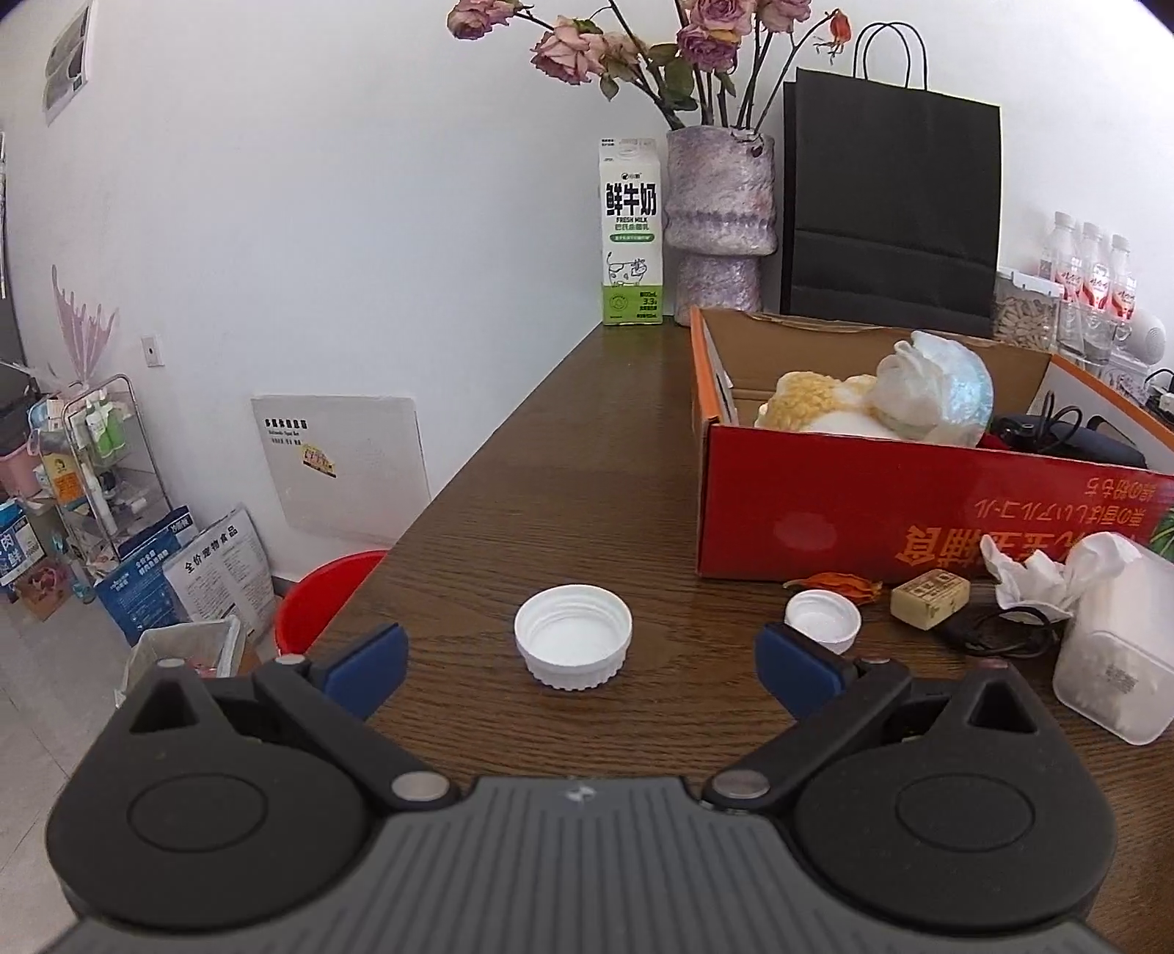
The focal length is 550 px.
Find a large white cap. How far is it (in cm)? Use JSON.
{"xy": [573, 644], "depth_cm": 18.2}
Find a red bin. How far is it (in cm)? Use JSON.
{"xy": [323, 599], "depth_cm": 97.7}
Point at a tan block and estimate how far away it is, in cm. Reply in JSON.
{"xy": [930, 599], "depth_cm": 17.9}
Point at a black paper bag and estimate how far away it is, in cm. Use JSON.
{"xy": [892, 199], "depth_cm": 47.2}
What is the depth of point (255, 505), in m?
1.169
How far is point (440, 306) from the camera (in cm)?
79.8
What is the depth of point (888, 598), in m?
0.207
